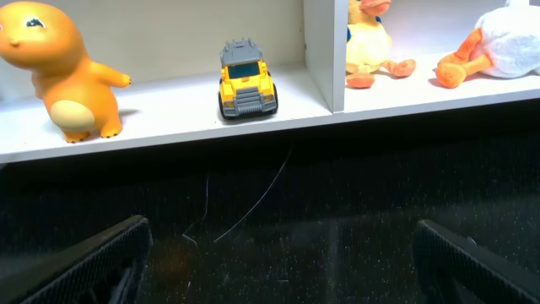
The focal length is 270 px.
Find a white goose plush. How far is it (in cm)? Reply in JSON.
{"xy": [498, 53], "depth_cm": 28.6}
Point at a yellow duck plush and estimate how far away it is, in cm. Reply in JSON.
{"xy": [369, 41], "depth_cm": 32.5}
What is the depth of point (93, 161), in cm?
45.6
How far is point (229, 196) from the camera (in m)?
0.353
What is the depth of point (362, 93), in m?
0.312
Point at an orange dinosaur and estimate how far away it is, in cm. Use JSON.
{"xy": [42, 45], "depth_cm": 24.4}
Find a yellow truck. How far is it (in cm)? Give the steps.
Location: (248, 93)
Edge pixels: (220, 81), (269, 75)
Apparent size = sqrt((269 - 220)**2 + (81 - 75)**2) = 49 px
True size ~ 5.3 cm
Distance = focal length * true size / apparent size = 270 * 5.3 / 49 = 29.2 cm
